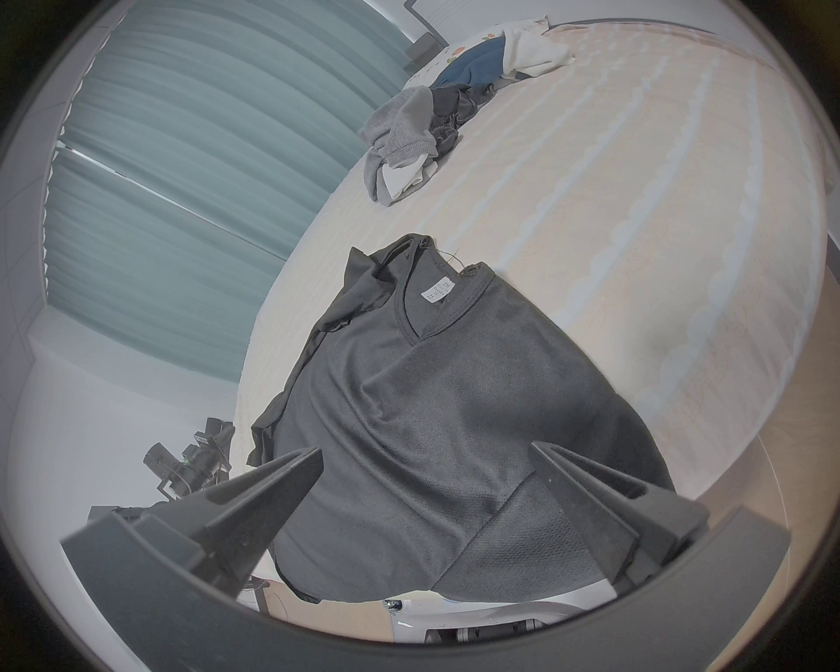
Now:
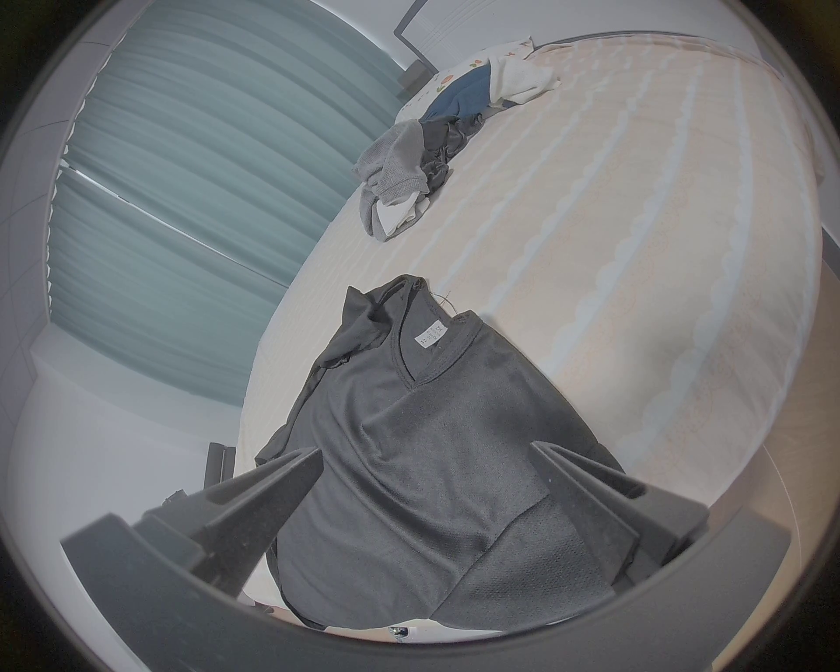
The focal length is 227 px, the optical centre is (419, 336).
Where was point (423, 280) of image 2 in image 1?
[430, 238]
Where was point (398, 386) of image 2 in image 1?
[402, 344]
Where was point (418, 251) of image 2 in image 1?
[425, 213]
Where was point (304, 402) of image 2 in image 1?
[303, 368]
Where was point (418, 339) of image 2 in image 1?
[424, 294]
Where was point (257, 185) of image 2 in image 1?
[257, 155]
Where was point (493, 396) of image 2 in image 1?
[504, 348]
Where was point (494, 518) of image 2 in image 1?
[504, 477]
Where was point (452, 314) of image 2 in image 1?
[460, 269]
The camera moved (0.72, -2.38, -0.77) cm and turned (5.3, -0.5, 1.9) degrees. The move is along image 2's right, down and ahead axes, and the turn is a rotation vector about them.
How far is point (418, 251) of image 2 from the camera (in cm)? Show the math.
Match in image 1: (425, 213)
Lens distortion: too large to triangulate
Depth by eye ≈ 32.4 cm
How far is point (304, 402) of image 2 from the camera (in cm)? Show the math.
Match in image 1: (303, 368)
Lens distortion: too large to triangulate
Depth by eye ≈ 39.4 cm
